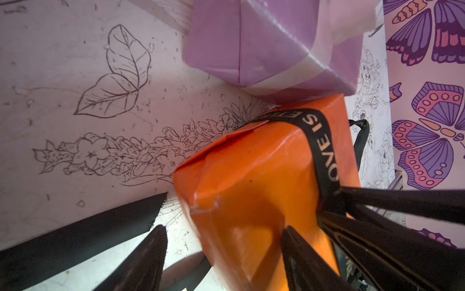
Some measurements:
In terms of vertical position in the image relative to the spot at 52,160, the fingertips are further down.
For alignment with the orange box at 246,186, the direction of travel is right.
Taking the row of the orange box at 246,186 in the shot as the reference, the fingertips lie below it.
